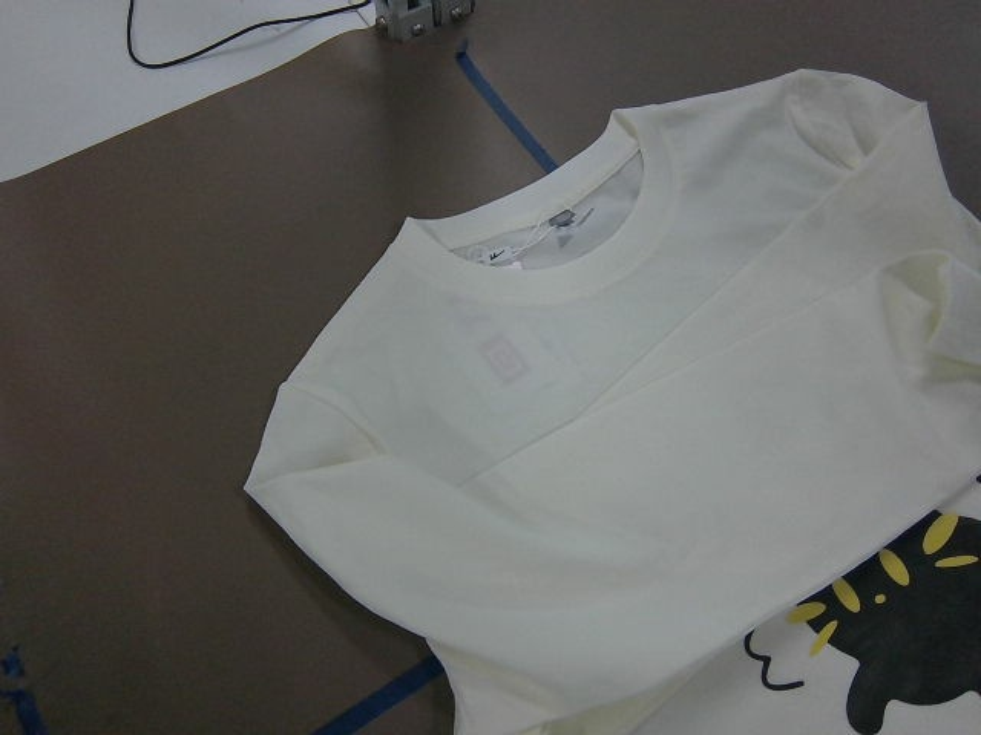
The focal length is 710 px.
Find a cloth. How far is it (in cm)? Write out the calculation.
Location: (621, 405)
Edges: (511, 194), (803, 598)
Span in pixels = √((803 - 511)² + (598 - 194)²) = 498 px
Actual span ≈ 28.7 cm
Distance from the camera = focal length × actual span / span in pixels = 710 × 28.7 / 498 = 40.9 cm
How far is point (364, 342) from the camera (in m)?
0.41
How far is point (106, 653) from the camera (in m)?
0.34
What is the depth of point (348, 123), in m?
0.49
